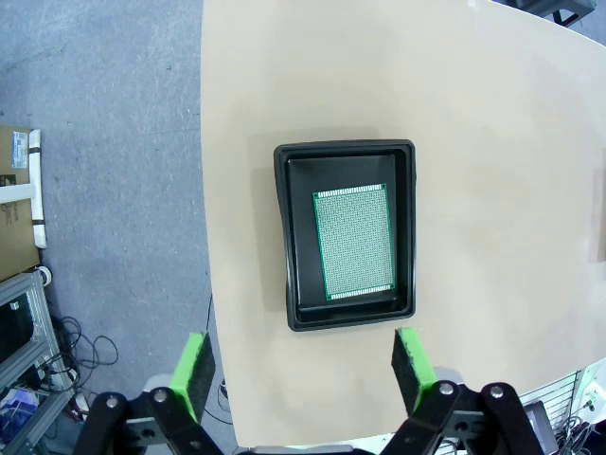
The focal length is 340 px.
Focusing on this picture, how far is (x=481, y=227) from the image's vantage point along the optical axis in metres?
0.379

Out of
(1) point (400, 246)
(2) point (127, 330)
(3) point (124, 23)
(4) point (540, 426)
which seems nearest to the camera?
(1) point (400, 246)

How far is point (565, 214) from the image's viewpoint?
1.288 feet

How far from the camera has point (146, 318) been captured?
1250 millimetres

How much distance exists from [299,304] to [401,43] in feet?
1.025

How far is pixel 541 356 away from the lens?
17.05 inches

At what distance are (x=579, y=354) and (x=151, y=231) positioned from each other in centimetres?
132.7

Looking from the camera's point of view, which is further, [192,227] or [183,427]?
[192,227]

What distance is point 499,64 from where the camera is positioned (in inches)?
13.63

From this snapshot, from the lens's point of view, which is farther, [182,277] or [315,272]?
[182,277]

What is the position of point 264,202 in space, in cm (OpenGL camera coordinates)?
(-4.0, 3.0, -34.8)

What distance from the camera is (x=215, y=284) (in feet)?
1.173

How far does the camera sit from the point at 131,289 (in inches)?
48.11

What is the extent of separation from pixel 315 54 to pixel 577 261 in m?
0.482

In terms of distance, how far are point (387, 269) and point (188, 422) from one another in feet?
1.030

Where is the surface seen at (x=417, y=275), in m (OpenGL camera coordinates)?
(0.132, -0.050, -0.380)

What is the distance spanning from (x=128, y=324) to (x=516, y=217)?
138.2 centimetres

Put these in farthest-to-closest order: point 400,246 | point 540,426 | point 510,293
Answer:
point 540,426 → point 510,293 → point 400,246

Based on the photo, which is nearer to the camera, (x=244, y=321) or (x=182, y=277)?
(x=244, y=321)

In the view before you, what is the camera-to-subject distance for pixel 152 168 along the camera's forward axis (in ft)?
3.770

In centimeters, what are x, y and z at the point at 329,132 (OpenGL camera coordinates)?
(2.6, 10.3, -34.2)

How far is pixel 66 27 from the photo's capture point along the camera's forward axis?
38.66 inches

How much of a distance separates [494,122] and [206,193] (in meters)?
0.347
